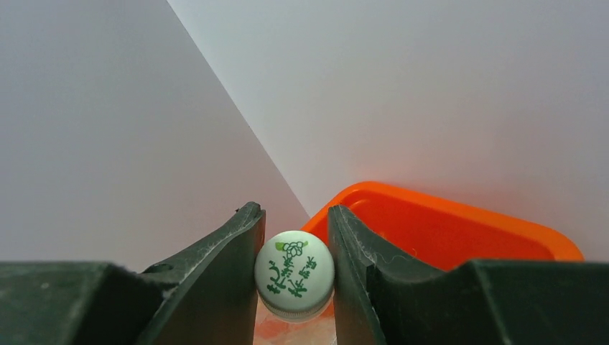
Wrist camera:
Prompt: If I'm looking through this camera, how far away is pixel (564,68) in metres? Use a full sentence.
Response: Relative to the camera, pixel (564,68) sits at a depth of 0.230 m.

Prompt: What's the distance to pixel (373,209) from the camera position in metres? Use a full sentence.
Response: The distance between the lens and pixel (373,209) is 0.469 m.

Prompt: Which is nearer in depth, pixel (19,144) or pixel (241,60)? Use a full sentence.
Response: Looking at pixel (19,144) and pixel (241,60), what sits nearer the lens is pixel (19,144).

